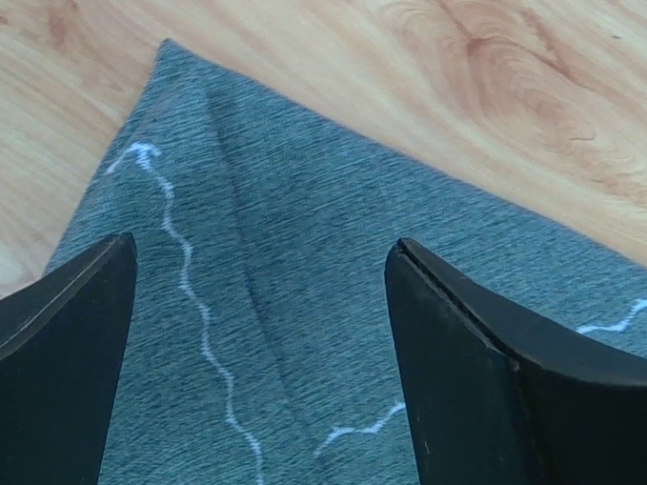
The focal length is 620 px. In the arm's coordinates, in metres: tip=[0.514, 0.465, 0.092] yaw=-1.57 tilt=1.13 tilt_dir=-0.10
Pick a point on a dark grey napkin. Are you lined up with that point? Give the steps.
Dark grey napkin: pixel (265, 201)
Where the gripper would land if it went straight down: (223, 277)
Error right in the image ≈ 0.014 m
Error up in the image ≈ 0.026 m
Image right, in the arm's axes = (cos(yaw), sin(yaw)) = (cos(-1.57), sin(-1.57)) = (0.001, -1.000)
Image up, in the arm's axes = (-sin(yaw), cos(yaw)) = (1.000, 0.001)
Move = error right × image right + error up × image up = 0.014 × (0.001, -1.000) + 0.026 × (1.000, 0.001) = (0.026, -0.014) m
Target = tip + move = (0.514, 0.465) + (0.026, -0.014) = (0.540, 0.451) m
Distance to move = √(0.026² + (-0.014)²) = 0.030 m
Lined up (within 0.02 m)? 0.030 ≥ 0.02, so no
